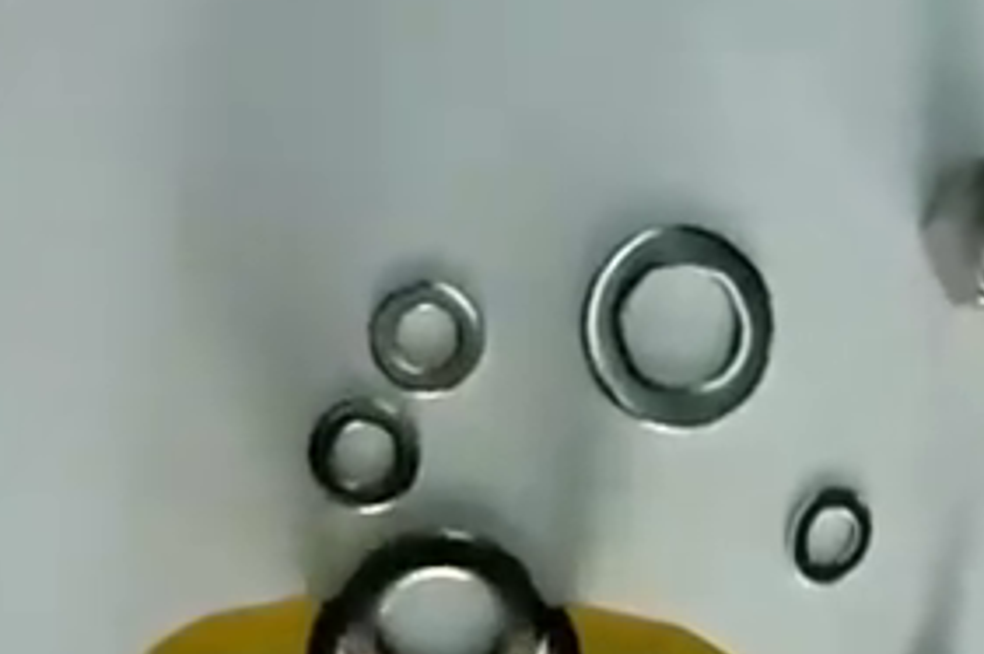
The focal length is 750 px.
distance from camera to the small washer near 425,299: 13.0 centimeters.
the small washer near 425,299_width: 2.0 centimeters.
